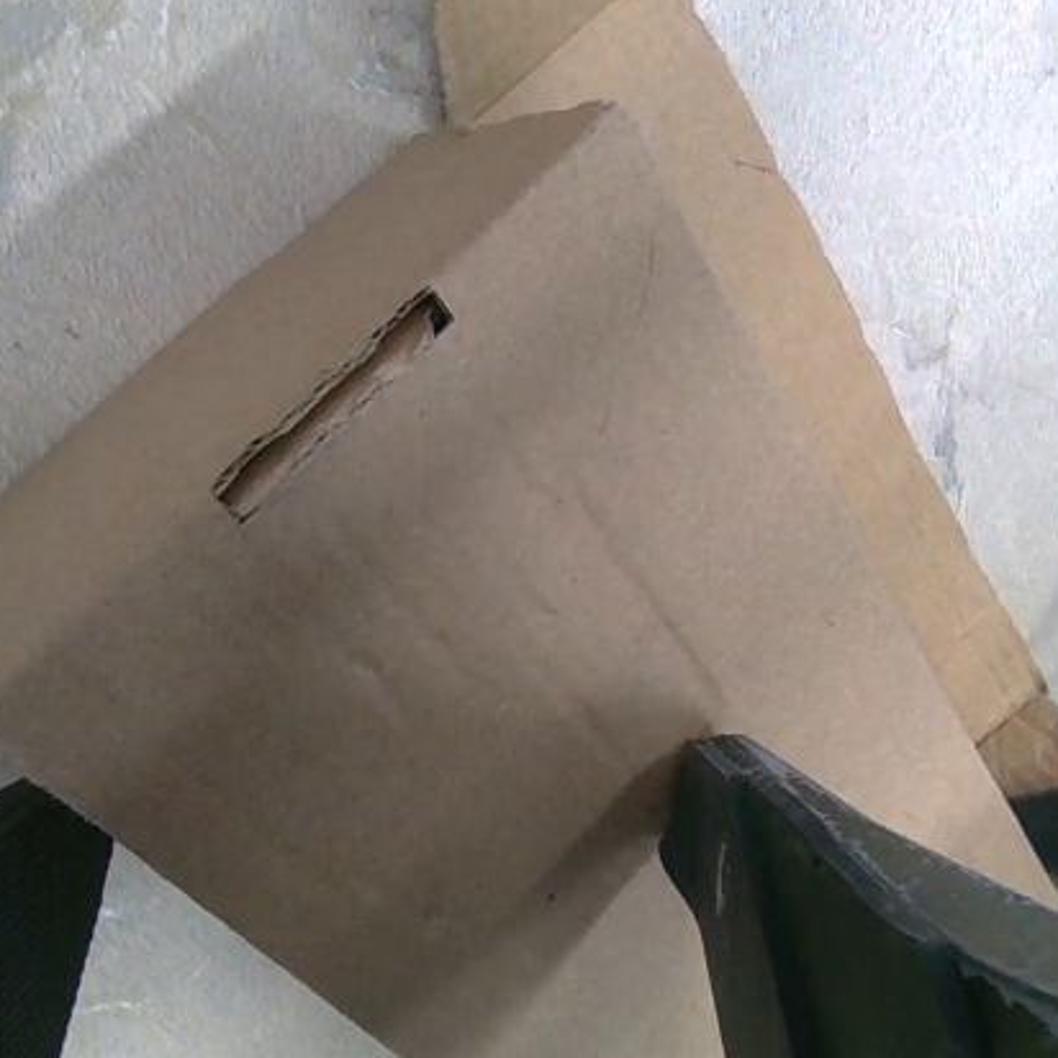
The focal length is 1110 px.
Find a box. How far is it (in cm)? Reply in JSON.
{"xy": [427, 553], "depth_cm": 11.5}
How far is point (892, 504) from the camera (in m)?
0.219
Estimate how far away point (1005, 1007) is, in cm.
6.6
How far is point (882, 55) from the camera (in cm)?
19.3
